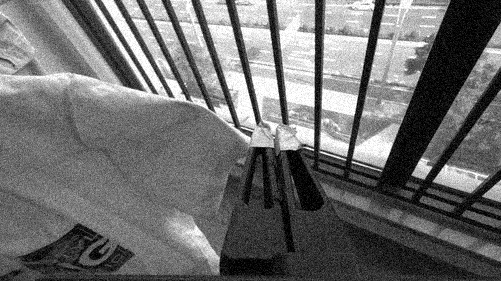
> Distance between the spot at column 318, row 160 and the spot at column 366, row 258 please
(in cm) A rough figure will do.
44 centimeters
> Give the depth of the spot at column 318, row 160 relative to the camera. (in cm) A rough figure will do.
104 centimeters
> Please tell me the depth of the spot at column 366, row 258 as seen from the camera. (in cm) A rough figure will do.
101 centimeters
